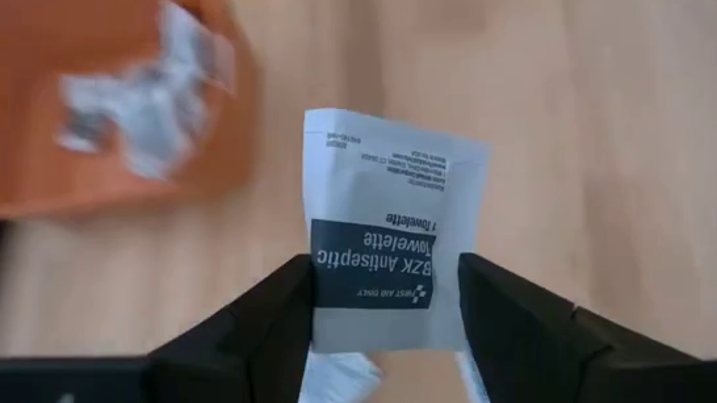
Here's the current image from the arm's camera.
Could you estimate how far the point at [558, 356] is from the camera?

~6.5 cm

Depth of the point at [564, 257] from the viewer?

~22.6 cm

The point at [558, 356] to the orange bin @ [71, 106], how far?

~35.3 cm

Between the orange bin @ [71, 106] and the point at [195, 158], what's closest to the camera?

The point at [195, 158]

